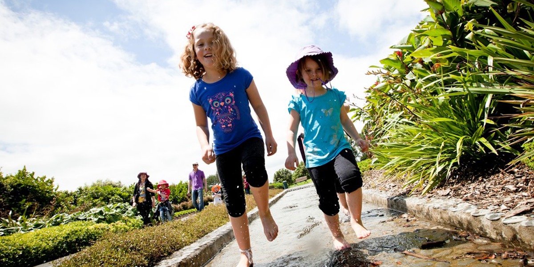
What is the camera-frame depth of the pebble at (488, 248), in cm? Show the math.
Opposite edges: (477, 247), (501, 247)
Physical span across the line of sight ≈ 14.0 cm
Span in pixels = 501 - 477 = 24 px
Focal length ≈ 320 px
Distance = focal length · physical span / span in pixels = 320 · 14.0 / 24 = 186.7 cm
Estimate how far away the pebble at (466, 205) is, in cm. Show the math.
Opposite edges: (456, 205), (473, 205)
Physical span across the line of sight ≈ 12.6 cm
Span in pixels = 473 - 456 = 17 px
Distance = focal length · physical span / span in pixels = 320 · 12.6 / 17 = 237.2 cm
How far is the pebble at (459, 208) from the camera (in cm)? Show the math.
Opposite edges: (448, 208), (473, 209)
Physical span across the line of sight ≈ 19.1 cm
Span in pixels = √((473 - 448)² + (209 - 208)²) = 25 px
Distance = focal length · physical span / span in pixels = 320 · 19.1 / 25 = 244.5 cm
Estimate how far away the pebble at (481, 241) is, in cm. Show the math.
Opposite edges: (473, 240), (491, 242)
Physical span across the line of sight ≈ 11.1 cm
Span in pixels = √((491 - 473)² + (242 - 240)²) = 18 px
Distance = focal length · physical span / span in pixels = 320 · 11.1 / 18 = 197.3 cm
